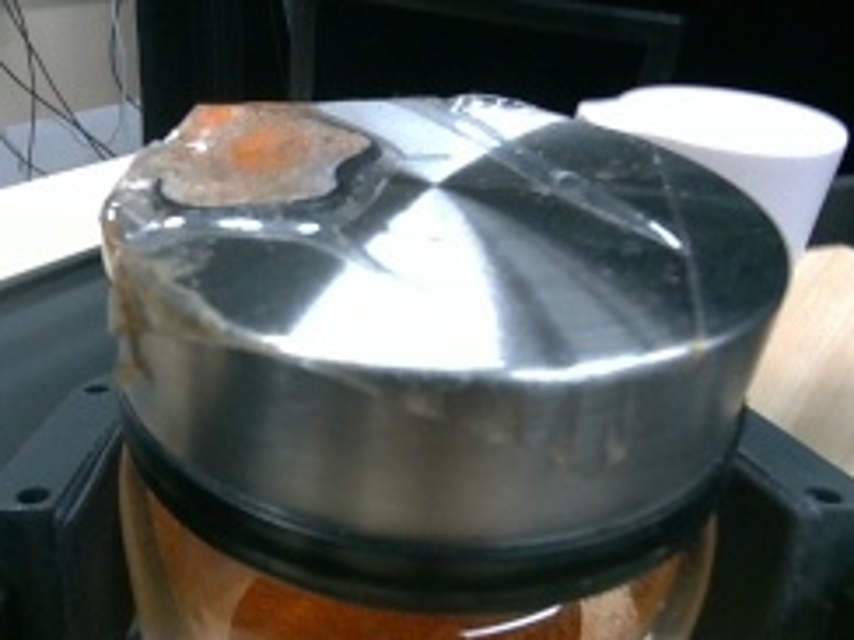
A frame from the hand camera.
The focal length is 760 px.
**Question:** What's the distance to the brushed metal lid from the camera position?
[A] 110 mm [B] 215 mm [C] 56 mm
**Answer:** C

**Question:** The brushed metal lid less wide than 80 mm?
[A] No [B] Yes
**Answer:** B

